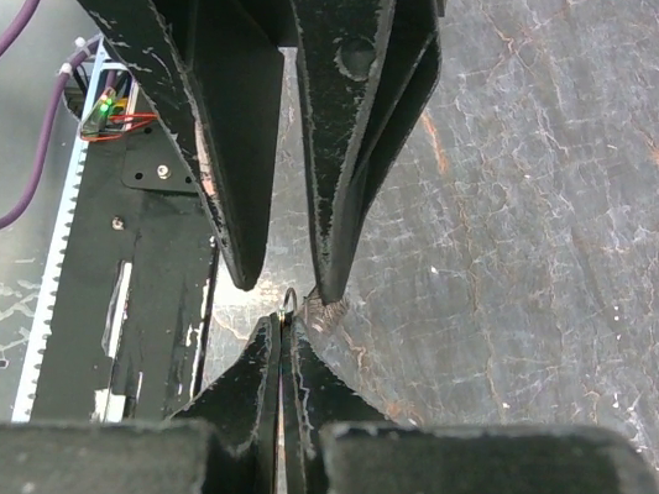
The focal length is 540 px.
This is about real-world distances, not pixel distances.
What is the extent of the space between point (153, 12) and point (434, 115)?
1.171ft

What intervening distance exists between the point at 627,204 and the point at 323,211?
1.186 feet

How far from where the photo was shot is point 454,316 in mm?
390

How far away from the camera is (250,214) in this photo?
16.1cm

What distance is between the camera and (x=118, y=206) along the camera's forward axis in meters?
0.404

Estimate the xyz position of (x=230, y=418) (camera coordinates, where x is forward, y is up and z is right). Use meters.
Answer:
(0.077, -0.025, -0.015)

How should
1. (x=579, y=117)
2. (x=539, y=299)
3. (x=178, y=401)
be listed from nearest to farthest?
1. (x=178, y=401)
2. (x=539, y=299)
3. (x=579, y=117)

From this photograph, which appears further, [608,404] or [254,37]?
[608,404]

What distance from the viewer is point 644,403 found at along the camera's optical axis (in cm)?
37.5

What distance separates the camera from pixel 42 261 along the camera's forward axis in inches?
15.41

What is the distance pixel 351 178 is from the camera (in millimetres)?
140

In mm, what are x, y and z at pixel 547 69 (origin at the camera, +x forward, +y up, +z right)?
(455, 145, 176)

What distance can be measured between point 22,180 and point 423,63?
0.372 m

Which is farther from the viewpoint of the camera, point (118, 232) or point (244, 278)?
point (118, 232)

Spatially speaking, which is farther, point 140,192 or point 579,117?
point 579,117

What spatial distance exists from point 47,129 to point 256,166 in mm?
336

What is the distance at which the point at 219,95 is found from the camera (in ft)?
0.439

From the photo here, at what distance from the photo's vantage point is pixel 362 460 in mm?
32

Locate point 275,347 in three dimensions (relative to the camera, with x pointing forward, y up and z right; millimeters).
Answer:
(116, -22, -12)

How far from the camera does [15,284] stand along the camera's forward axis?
38.4cm

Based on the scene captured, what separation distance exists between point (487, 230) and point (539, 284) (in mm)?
54

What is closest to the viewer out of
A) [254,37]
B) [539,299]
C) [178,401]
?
[254,37]

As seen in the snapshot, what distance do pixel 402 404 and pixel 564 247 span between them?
0.168 meters
